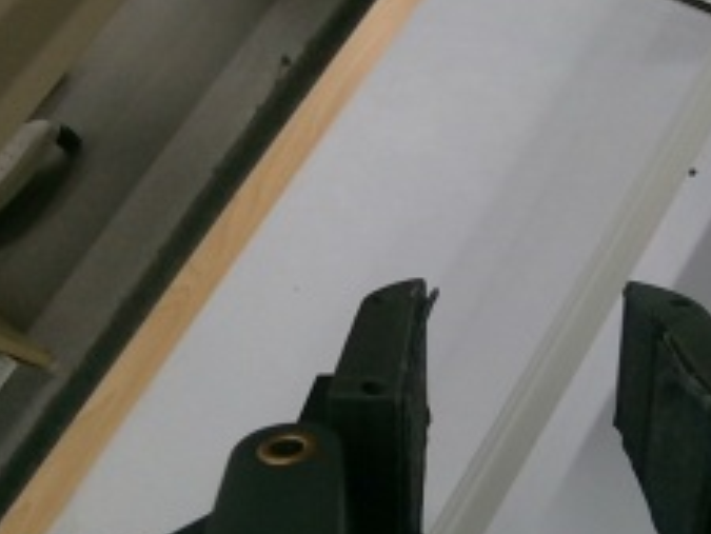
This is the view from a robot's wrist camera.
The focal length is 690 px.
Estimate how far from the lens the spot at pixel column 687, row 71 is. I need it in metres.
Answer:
0.349 m
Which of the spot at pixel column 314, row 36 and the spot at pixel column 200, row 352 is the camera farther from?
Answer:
the spot at pixel column 314, row 36
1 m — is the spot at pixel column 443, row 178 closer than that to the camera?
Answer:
yes
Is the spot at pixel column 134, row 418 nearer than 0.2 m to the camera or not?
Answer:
no
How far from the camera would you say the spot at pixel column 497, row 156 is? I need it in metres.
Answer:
0.383 m
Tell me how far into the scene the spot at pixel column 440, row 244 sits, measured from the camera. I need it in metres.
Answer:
0.374 m
